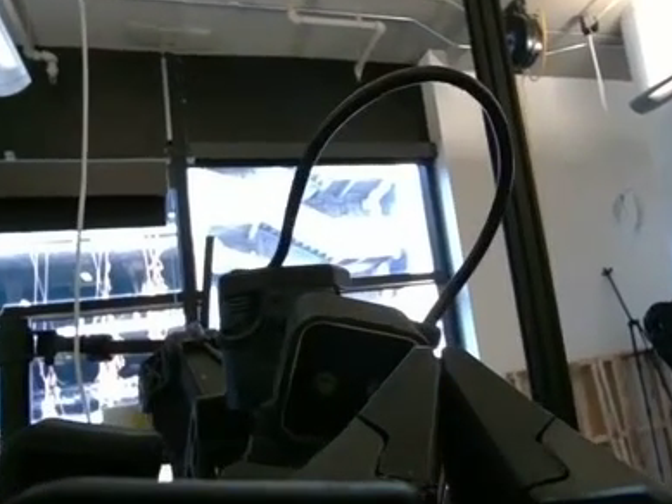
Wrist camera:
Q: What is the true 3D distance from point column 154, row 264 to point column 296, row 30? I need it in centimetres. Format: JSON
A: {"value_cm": 158.8}
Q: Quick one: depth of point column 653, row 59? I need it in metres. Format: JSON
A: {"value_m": 3.143}
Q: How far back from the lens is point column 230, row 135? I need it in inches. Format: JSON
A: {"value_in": 134.7}
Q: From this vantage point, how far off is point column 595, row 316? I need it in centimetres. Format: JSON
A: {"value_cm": 321.8}
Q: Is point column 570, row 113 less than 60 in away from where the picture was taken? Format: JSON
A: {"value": false}
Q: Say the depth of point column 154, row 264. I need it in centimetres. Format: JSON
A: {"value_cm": 332.0}
